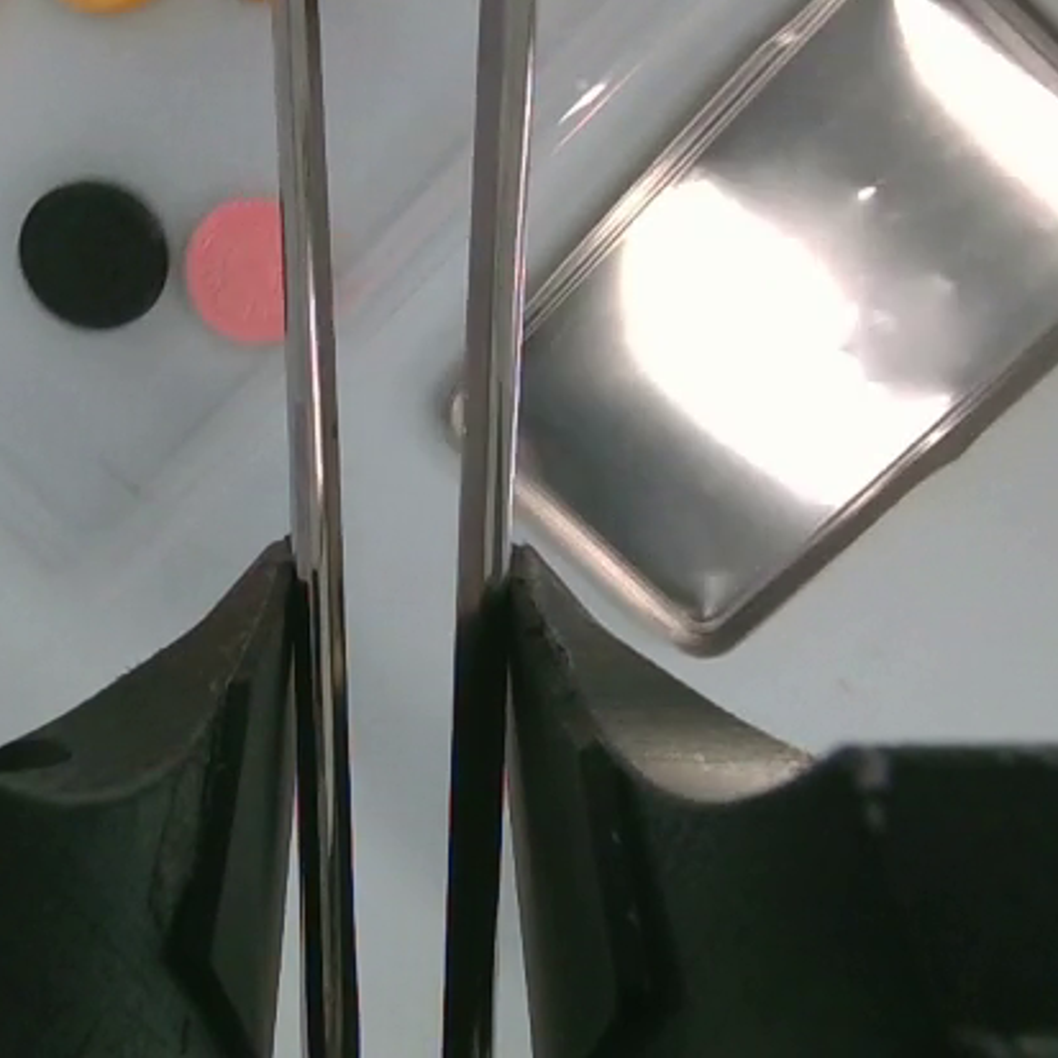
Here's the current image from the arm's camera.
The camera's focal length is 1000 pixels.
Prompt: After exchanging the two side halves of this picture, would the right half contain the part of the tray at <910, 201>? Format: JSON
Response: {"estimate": "no"}

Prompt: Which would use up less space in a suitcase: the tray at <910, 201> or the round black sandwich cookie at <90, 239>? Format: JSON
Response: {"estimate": "the round black sandwich cookie"}

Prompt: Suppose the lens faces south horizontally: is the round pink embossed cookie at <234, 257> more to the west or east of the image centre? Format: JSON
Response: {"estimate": "east"}

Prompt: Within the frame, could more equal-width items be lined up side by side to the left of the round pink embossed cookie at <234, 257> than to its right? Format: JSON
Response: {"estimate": "no"}

